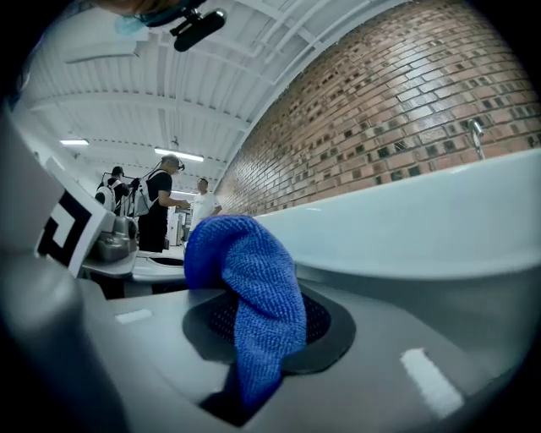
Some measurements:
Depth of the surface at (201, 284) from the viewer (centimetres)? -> 7.9 centimetres
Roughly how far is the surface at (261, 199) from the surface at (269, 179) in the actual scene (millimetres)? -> 209 millimetres
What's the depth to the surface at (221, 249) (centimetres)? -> 7.8 centimetres
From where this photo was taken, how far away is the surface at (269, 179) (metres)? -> 1.177 metres
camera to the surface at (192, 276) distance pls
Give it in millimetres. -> 78 millimetres
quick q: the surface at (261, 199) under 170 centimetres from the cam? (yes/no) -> yes
